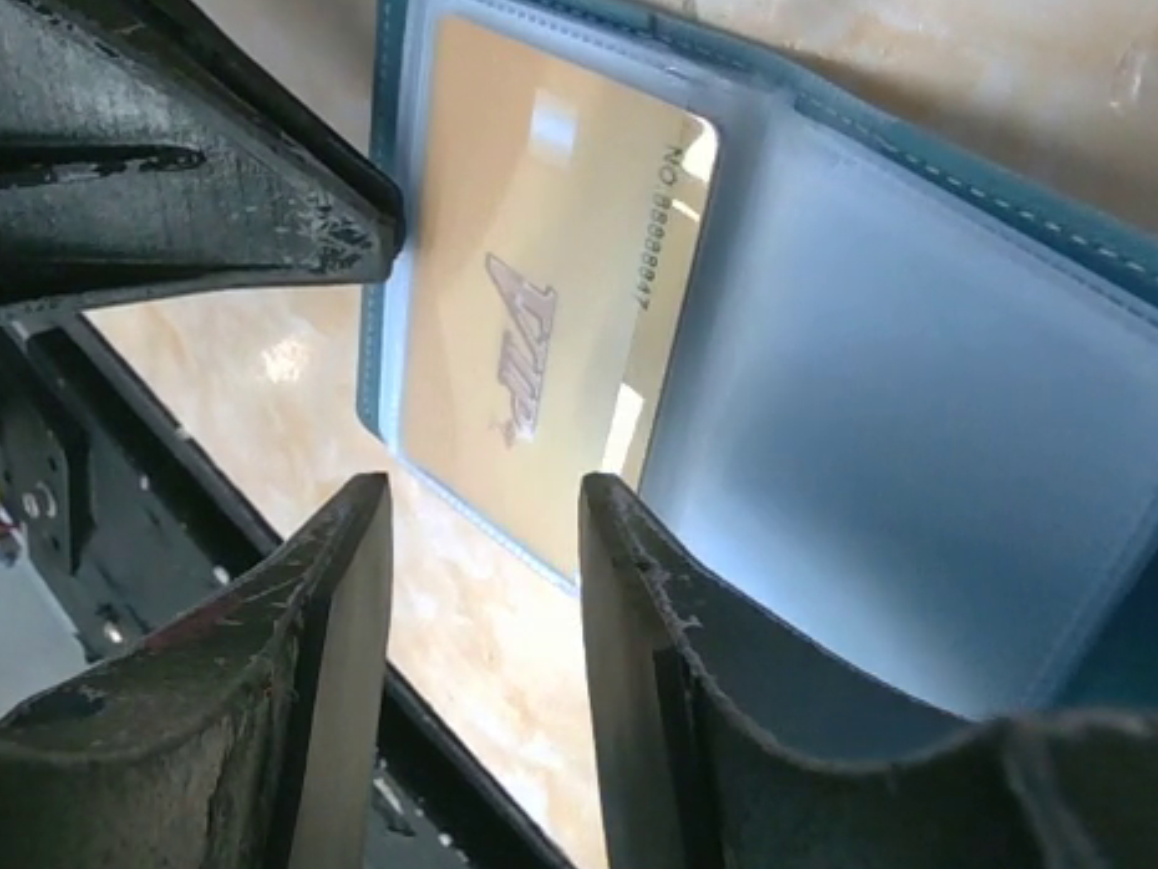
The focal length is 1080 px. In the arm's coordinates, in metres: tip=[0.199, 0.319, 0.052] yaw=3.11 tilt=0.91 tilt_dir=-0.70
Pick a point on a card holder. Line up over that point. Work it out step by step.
Card holder: pixel (882, 456)
Where the gripper would land: (617, 433)
Offset right in the image ≈ 0.044 m
Offset up in the image ≈ 0.012 m (measured parallel to the ground, though from here the point appears below the landing spot)
Image right, in the arm's axes = (cos(yaw), sin(yaw)) = (cos(3.11), sin(3.11)) = (-1.000, 0.032)
Image up, in the arm's axes = (-sin(yaw), cos(yaw)) = (-0.032, -1.000)
Move = offset right × image right + offset up × image up = 0.044 × (-1.000, 0.032) + 0.012 × (-0.032, -1.000) = (-0.044, -0.011) m
Goal = tip + move = (0.199, 0.319) + (-0.044, -0.011) = (0.155, 0.308) m
Length of the move = √((-0.044)² + (-0.011)²) = 0.045 m
Lined up before moving (within 0.02 m)? 0.045 ≥ 0.02, so no
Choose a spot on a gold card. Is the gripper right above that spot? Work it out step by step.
Gold card: pixel (569, 163)
Where the gripper would land: (617, 433)
Offset right in the image ≈ -0.009 m
Offset up in the image ≈ 0.041 m
Image right, in the arm's axes = (cos(yaw), sin(yaw)) = (cos(3.11), sin(3.11)) = (-1.000, 0.032)
Image up, in the arm's axes = (-sin(yaw), cos(yaw)) = (-0.032, -1.000)
Move = offset right × image right + offset up × image up = -0.009 × (-1.000, 0.032) + 0.041 × (-0.032, -1.000) = (0.008, -0.041) m
Goal = tip + move = (0.199, 0.319) + (0.008, -0.041) = (0.207, 0.278) m
Length of the move = √(0.008² + (-0.041)²) = 0.042 m
Lined up (within 0.02 m)? 0.042 ≥ 0.02, so no
